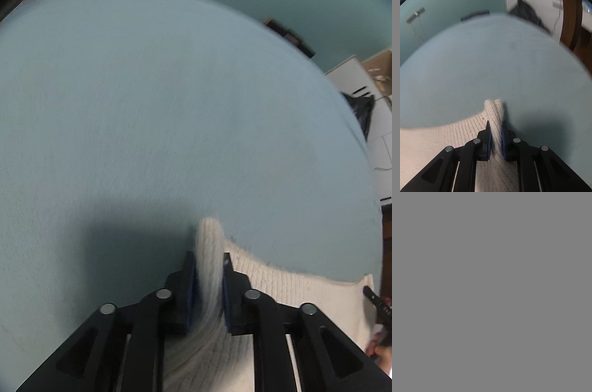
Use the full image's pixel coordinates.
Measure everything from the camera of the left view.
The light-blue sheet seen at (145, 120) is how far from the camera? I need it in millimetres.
165

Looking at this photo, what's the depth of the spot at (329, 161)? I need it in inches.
12.2

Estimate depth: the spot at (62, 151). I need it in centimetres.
12.9

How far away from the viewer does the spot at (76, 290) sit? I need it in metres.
0.109

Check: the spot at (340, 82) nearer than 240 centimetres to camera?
Yes.

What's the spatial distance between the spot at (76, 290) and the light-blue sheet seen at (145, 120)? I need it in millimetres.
161

